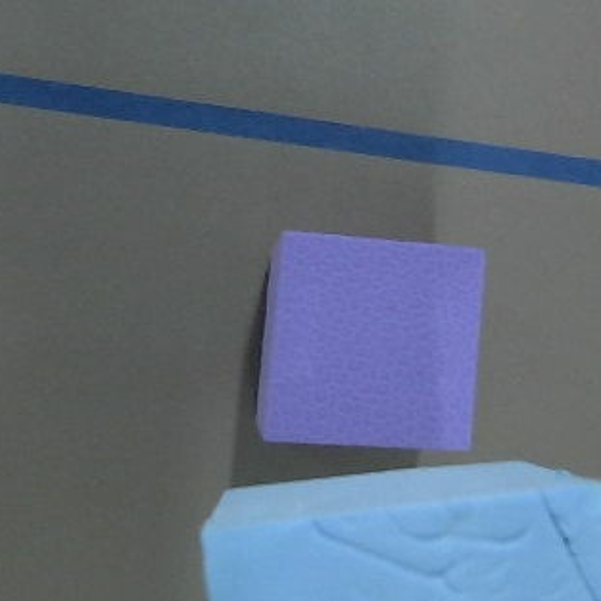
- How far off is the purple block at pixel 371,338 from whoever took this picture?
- The depth is 26 centimeters.
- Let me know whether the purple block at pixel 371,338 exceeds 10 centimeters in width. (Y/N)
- N
